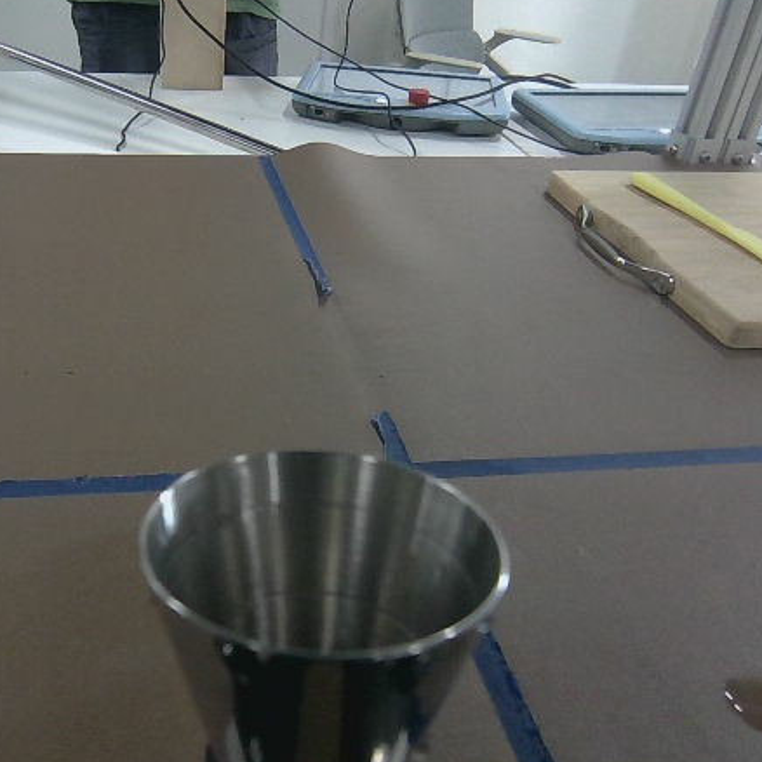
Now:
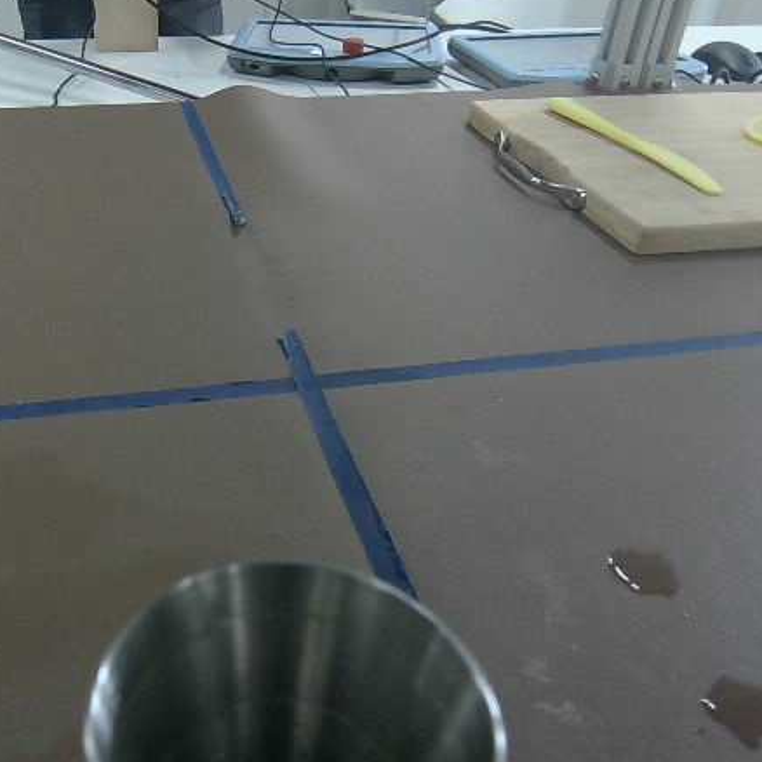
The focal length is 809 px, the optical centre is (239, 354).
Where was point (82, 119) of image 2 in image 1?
[166, 170]
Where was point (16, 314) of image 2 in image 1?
[111, 378]
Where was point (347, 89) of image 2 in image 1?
[414, 142]
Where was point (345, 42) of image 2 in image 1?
[410, 92]
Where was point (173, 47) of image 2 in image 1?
[236, 87]
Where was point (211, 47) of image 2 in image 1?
[274, 89]
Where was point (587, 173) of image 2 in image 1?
[674, 256]
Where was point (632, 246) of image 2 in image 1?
[725, 339]
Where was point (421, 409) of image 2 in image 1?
[522, 508]
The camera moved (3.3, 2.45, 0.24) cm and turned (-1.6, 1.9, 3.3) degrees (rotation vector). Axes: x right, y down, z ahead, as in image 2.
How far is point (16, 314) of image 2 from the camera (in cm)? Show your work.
Match in image 1: (111, 378)
Lens distortion: small
Corrected for the turn = (111, 378) rotated by (1.6, -1.9, -3.3) degrees = (84, 364)
Disparity in x = 84 − 16 = 68 px
Pixels from centre = 84 − 239 = -155 px
Depth = (focal length × move right − pixels from centre × move ahead) ÷ disparity = (809 × 3.3 − (-155) × 0.24) ÷ 68 = (2669.7 − (-37.2)) ÷ 68 = 2706.9 ÷ 68 = 39.8 cm
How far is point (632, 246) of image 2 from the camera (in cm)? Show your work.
Match in image 1: (725, 339)
Lens distortion: small
Corrected for the turn = (725, 339) rotated by (1.6, -1.9, -3.3) degrees = (688, 290)
Disparity in x = 688 − 632 = 56 px
Pixels from centre = 688 − 239 = 449 px
Depth = (focal length × move right − pixels from centre × move ahead) ÷ disparity = (809 × 3.3 − 449 × 0.24) ÷ 56 = (2669.7 − 107.76) ÷ 56 = 2561.94 ÷ 56 = 45.7 cm
